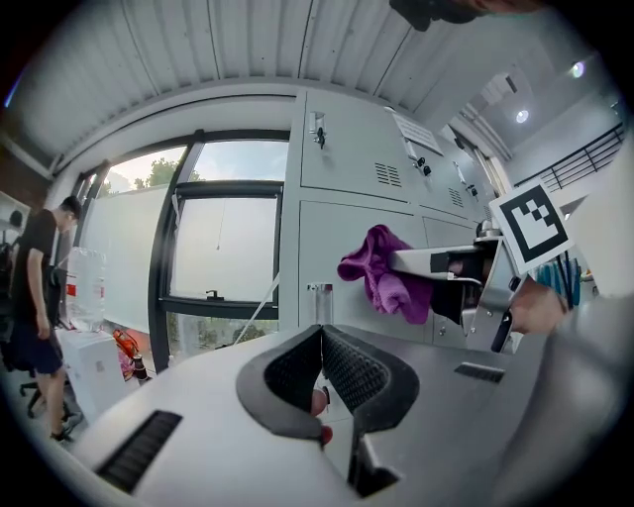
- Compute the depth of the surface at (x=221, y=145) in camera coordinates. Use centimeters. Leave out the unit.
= 109.3
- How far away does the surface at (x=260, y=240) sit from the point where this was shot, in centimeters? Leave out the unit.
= 91.8
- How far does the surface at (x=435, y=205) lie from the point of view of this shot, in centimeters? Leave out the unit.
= 33.4
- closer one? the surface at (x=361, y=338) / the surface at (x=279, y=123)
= surface at (x=361, y=338)
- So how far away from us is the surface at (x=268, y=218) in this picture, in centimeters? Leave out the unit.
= 96.1
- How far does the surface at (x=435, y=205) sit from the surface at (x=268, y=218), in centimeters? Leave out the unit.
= 90.5
